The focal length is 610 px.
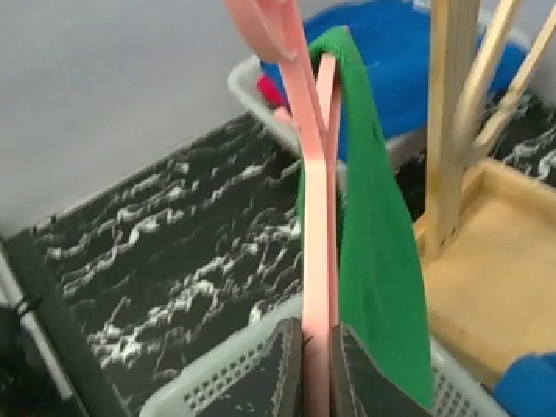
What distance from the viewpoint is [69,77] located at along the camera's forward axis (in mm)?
847

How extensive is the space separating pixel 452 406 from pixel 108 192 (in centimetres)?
57.9

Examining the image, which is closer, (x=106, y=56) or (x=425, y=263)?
(x=425, y=263)

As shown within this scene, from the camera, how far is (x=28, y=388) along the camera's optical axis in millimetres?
646

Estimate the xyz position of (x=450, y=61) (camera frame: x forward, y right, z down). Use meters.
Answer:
(0.512, 0.145, -0.123)

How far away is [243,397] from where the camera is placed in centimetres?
9.4

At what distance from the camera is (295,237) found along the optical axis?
787 millimetres

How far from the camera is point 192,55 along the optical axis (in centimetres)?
92.7

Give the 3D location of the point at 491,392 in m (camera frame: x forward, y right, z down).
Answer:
(0.590, 0.215, 0.186)

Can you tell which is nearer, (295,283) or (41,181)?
(295,283)

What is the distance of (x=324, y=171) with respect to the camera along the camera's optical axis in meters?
0.182

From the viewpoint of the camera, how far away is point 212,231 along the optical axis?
32.14 inches

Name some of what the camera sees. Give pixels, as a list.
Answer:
- pink hanger [316,171]

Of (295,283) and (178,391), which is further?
(295,283)

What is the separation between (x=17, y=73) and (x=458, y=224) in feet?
1.925

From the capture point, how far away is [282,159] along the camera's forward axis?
34.67 inches

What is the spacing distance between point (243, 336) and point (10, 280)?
0.395m

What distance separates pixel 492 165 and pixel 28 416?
1.998ft
